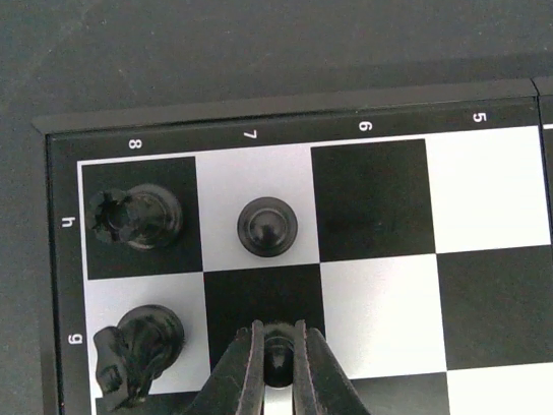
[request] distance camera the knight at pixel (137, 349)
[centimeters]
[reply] 8.8
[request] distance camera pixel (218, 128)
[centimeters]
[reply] 10.9
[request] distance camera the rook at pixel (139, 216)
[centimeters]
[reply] 8.6
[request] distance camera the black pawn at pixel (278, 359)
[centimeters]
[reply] 9.2
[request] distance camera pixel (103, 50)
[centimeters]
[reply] 12.7
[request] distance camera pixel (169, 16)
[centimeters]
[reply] 12.7
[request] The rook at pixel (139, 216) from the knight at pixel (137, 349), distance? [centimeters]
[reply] 3.0
